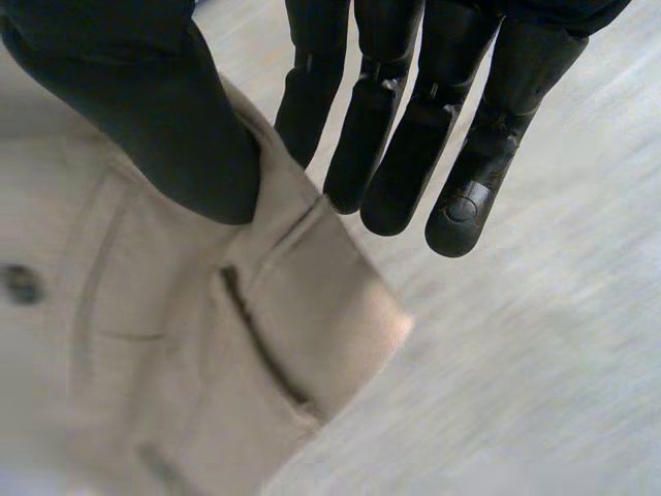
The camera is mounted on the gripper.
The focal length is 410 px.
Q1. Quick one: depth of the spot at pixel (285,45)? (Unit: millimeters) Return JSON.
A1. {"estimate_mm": 757}

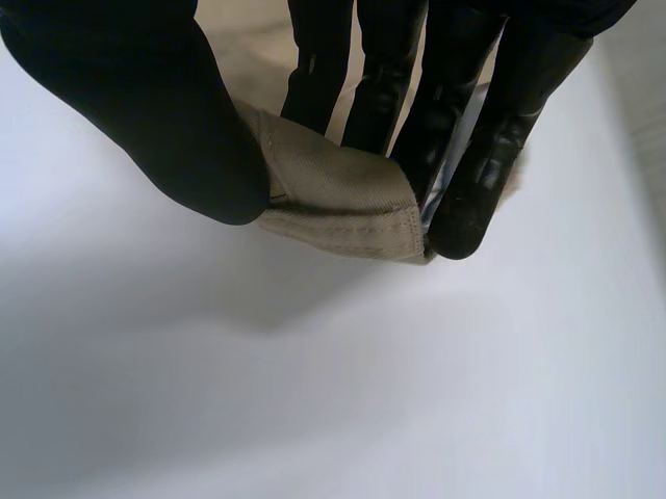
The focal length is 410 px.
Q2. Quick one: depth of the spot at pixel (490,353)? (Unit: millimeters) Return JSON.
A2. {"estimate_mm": 325}

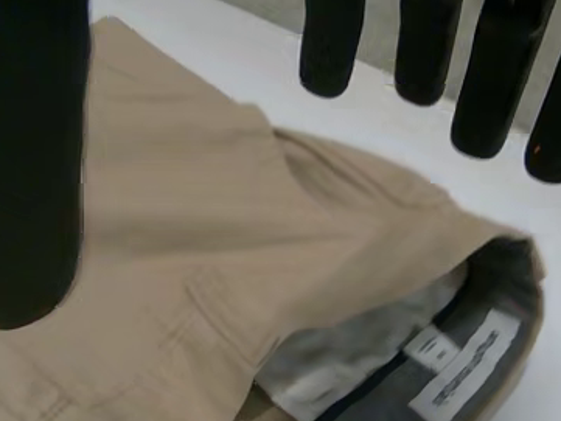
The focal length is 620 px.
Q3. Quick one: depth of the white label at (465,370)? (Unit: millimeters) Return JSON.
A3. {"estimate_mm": 258}

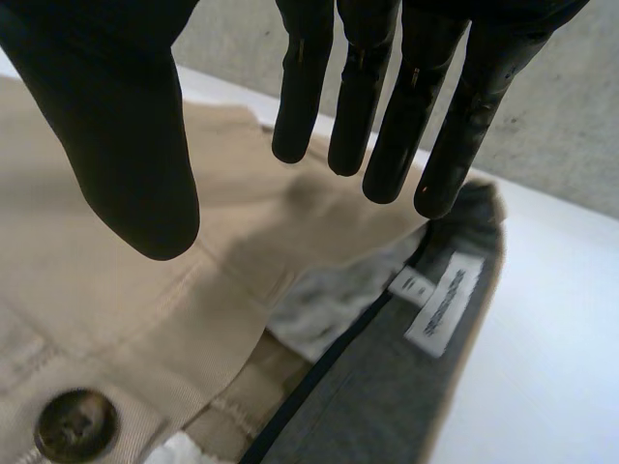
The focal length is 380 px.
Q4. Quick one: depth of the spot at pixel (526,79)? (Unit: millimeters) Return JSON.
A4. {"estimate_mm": 493}

